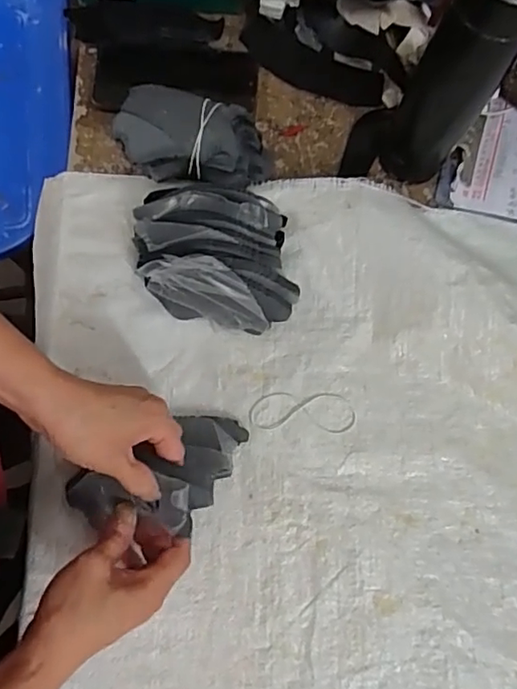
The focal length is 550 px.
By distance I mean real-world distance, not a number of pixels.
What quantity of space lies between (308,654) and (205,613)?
89 mm

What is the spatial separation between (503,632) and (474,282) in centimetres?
29.2

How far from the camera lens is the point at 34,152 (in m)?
0.797

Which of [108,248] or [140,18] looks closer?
[108,248]

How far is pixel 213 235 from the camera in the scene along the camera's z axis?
18.54 inches

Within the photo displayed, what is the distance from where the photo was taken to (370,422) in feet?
1.638

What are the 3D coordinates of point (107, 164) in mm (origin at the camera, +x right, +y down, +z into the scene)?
(-149, -178, 534)

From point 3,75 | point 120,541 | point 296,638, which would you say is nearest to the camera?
point 120,541

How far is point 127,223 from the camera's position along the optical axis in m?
0.516

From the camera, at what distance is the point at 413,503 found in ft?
1.594

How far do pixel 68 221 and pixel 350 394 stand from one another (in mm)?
309

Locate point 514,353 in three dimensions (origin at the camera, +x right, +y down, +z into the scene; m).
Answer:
(0.222, 0.007, 0.491)

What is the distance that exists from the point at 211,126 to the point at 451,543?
419mm

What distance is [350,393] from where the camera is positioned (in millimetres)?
504

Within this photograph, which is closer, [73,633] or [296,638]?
[73,633]

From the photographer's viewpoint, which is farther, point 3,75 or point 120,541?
point 3,75

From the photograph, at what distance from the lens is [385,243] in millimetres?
512

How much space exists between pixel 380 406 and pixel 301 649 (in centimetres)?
20.9

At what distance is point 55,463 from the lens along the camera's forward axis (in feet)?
1.532

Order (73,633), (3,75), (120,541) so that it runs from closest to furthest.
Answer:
(73,633) < (120,541) < (3,75)

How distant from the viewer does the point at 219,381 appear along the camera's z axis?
49.6 centimetres

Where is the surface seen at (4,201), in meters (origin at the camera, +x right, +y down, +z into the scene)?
(-0.371, -0.209, 0.789)

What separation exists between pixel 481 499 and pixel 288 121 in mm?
404
